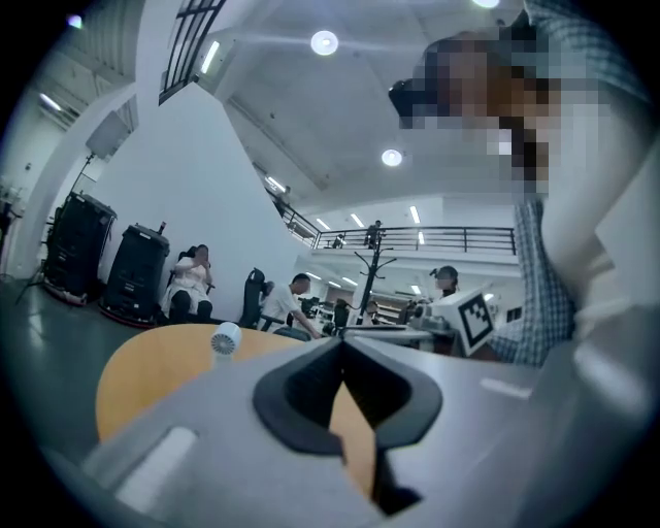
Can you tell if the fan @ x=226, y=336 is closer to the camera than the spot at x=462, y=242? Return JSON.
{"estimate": true}
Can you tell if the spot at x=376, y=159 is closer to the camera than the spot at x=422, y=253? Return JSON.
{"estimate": false}
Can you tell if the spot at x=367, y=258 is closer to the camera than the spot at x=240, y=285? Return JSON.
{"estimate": false}
